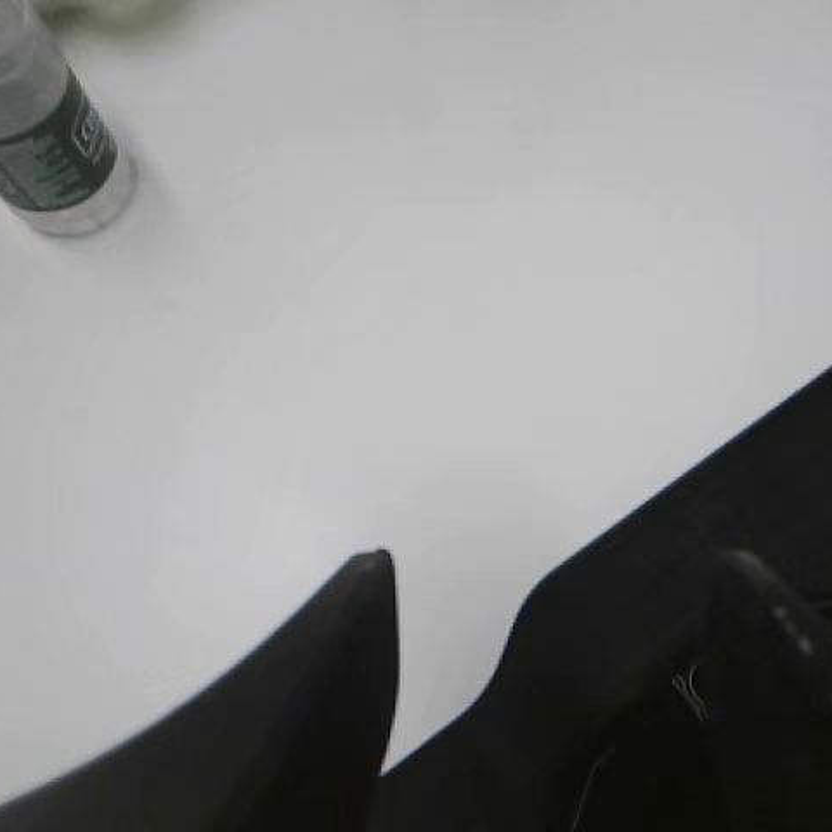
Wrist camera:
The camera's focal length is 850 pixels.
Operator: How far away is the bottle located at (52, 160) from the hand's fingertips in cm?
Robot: 35.5
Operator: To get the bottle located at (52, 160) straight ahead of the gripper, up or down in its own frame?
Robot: up
